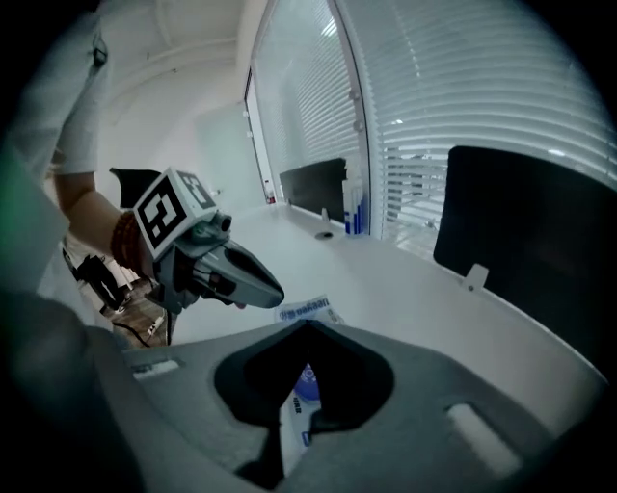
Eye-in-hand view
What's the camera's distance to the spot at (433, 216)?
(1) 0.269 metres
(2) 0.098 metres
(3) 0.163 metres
1
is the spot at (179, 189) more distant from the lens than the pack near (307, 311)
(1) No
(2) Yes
1
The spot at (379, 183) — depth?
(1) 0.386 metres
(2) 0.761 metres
1
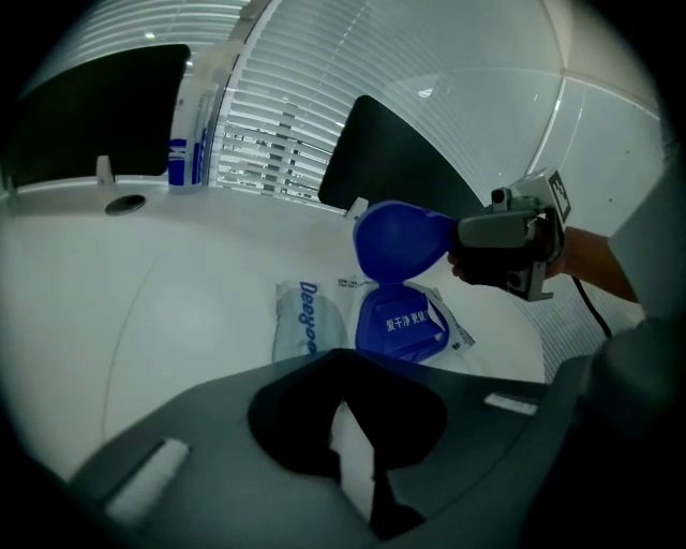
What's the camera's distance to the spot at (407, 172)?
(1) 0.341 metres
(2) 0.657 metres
1
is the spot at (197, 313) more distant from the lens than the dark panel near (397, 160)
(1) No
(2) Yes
1
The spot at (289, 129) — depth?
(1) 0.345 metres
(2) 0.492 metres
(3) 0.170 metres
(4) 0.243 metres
4
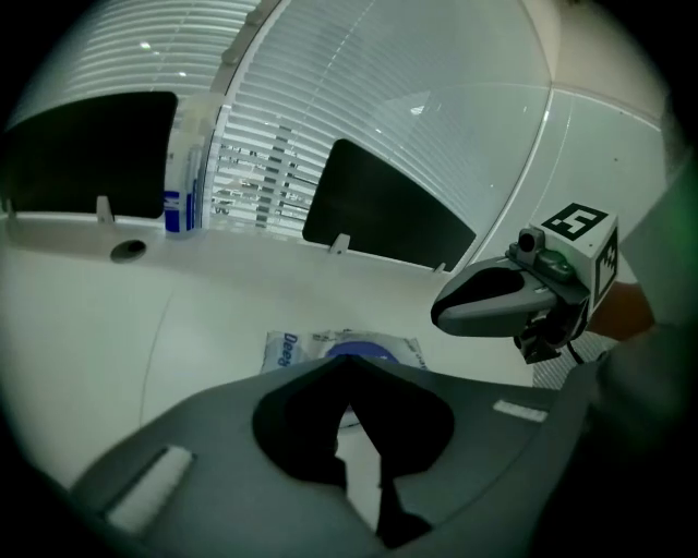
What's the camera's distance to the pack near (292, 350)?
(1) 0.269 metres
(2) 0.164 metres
2
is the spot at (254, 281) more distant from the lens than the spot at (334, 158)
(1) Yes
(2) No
2
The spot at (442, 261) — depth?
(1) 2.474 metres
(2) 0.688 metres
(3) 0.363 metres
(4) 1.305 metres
2
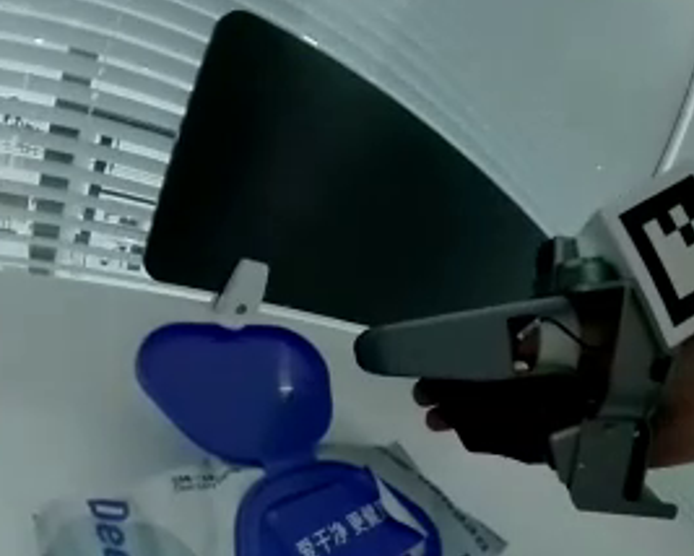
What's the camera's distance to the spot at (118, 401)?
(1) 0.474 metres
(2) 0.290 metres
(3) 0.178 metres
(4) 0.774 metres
3
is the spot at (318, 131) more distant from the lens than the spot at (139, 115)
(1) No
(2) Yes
2
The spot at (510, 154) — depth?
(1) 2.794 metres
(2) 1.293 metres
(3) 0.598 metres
3
